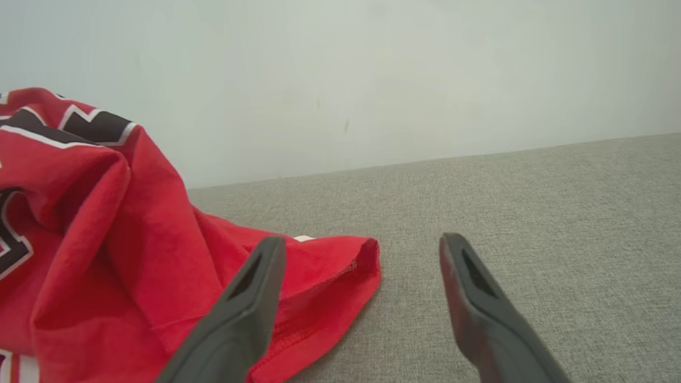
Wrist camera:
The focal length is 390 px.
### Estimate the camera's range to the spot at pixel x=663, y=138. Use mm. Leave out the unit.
349

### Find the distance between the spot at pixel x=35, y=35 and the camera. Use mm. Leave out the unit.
532

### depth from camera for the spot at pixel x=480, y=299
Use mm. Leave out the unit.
79

